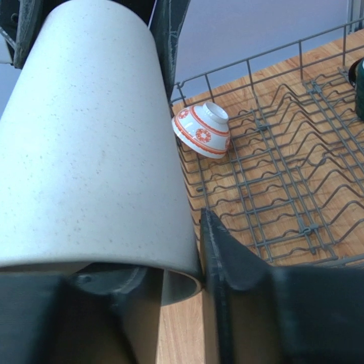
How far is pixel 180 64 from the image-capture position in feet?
2.464

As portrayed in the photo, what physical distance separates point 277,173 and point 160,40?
0.395m

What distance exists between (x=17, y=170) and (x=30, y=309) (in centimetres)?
7.7

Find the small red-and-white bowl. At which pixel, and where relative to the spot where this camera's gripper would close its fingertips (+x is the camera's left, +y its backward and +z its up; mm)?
(203, 129), offset (-36, -386, 103)

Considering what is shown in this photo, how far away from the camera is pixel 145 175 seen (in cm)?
10.8

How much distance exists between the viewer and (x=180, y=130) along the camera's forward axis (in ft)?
1.787

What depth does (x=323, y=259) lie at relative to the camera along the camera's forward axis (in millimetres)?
431

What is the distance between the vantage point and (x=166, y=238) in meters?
0.099

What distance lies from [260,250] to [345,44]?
46.4 centimetres

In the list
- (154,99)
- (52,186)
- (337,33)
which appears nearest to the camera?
(52,186)

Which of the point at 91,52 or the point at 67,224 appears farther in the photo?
the point at 91,52

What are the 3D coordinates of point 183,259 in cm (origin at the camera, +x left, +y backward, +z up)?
(0.0, -10.0, -2.4)

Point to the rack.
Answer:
(332, 190)

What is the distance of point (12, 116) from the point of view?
11.9 cm

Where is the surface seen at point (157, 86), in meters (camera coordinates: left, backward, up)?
(0.012, -0.150, 0.044)

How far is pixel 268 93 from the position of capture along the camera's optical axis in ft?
2.224

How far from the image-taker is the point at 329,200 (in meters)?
0.471

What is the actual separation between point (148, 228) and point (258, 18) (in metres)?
0.747

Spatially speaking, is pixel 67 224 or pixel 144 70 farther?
pixel 144 70
